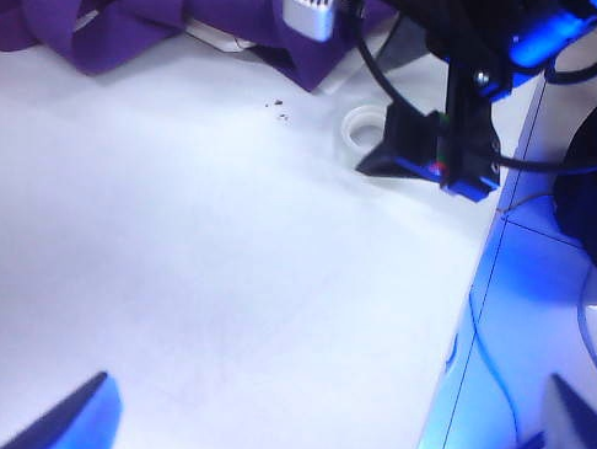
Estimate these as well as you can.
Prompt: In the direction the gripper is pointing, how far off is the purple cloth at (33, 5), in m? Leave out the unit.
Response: 0.26

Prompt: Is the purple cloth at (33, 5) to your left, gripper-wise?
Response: yep

